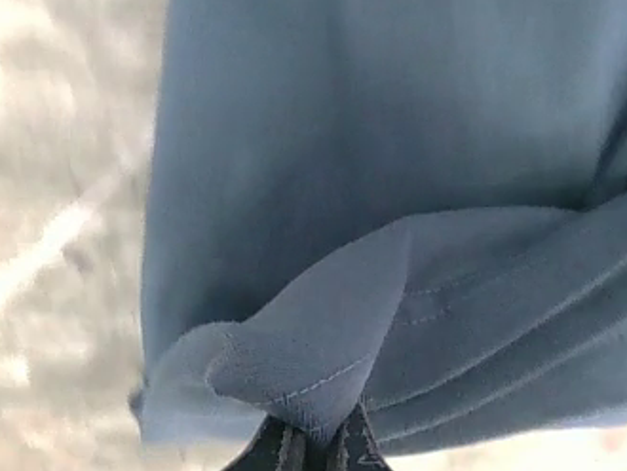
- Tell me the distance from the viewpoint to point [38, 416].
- ~21.4 cm
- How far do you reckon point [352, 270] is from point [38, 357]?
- ~9.2 cm
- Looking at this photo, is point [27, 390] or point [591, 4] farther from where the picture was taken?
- Point [27, 390]
